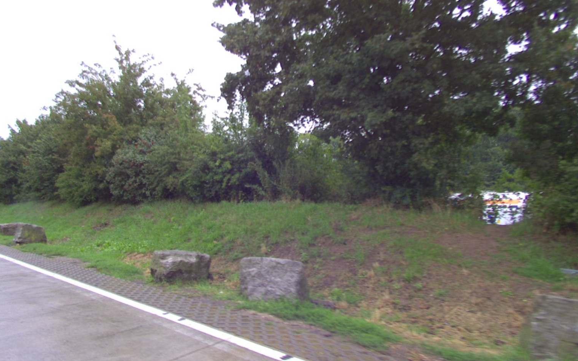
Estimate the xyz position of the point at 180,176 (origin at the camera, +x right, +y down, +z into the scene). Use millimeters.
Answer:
(-3727, -125, 12733)

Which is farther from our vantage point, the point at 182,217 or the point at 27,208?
the point at 27,208

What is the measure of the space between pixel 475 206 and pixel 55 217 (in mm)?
18119

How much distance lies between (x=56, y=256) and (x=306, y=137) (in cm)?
957

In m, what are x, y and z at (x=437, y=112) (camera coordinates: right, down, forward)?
(3.10, -1.39, 8.38)

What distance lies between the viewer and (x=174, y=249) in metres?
9.93

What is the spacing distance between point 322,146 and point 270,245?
709 cm

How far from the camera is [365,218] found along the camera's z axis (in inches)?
335

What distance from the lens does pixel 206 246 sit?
9.44m

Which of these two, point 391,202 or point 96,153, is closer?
point 391,202

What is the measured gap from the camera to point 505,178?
1076 cm

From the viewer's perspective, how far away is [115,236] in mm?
12124

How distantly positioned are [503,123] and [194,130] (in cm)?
1054

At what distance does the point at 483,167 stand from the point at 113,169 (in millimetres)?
12537

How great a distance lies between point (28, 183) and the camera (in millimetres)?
22437

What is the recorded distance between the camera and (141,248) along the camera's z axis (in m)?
10.5

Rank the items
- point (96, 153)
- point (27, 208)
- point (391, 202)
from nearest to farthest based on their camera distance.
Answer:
1. point (391, 202)
2. point (96, 153)
3. point (27, 208)

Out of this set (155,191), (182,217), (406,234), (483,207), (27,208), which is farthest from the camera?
(27,208)

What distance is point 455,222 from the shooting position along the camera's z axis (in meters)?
7.87

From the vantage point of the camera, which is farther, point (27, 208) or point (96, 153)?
point (27, 208)

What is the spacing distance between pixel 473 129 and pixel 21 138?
2660 cm

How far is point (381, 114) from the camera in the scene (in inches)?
297

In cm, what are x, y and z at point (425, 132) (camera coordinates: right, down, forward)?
(288, -98, 843)
